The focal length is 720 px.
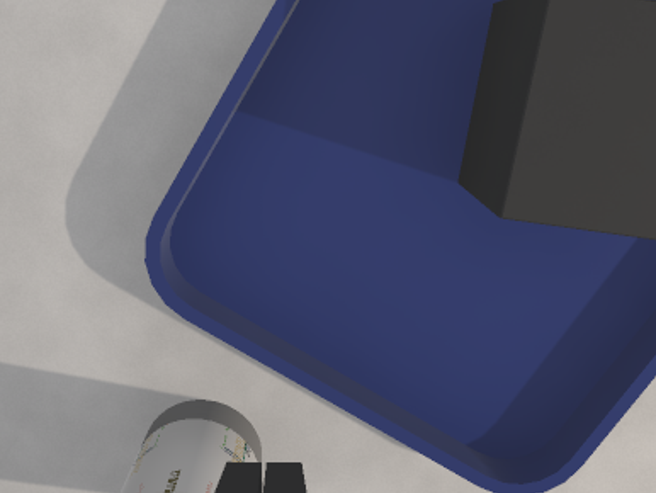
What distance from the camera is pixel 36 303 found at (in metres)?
0.253

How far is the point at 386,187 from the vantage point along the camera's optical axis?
242mm

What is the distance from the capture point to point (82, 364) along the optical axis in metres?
0.259

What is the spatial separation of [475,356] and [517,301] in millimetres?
25

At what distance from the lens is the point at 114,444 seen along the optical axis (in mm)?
268

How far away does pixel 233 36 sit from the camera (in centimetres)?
23.2

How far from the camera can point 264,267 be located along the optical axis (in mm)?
248

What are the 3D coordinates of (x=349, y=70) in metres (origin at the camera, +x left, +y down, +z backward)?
(-0.007, -0.057, -0.233)

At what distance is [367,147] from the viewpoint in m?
0.239

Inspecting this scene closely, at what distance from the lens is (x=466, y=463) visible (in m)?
0.251

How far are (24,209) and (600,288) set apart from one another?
7.93 inches

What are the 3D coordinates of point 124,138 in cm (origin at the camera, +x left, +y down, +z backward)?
(6.8, -3.6, -23.9)

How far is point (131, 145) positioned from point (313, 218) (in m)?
0.066

